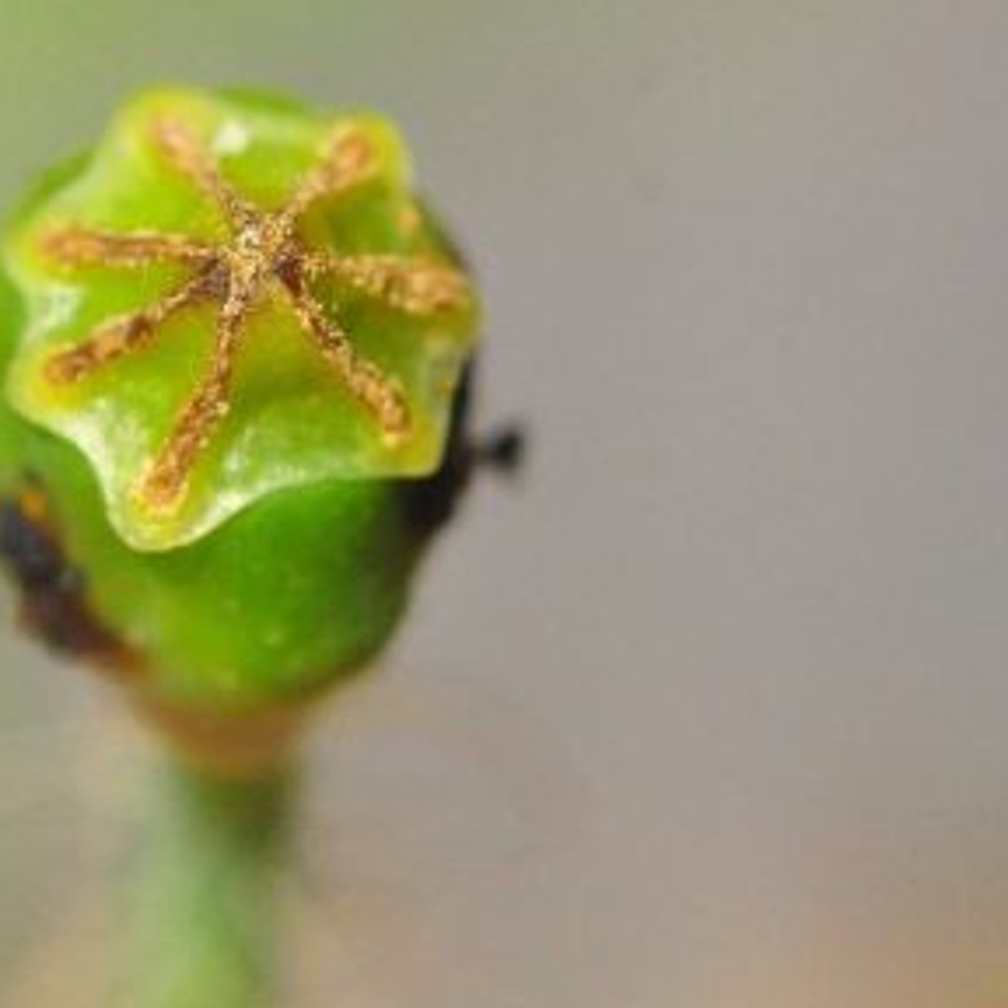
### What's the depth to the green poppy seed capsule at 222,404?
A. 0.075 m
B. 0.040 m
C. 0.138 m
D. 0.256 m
A. 0.075 m

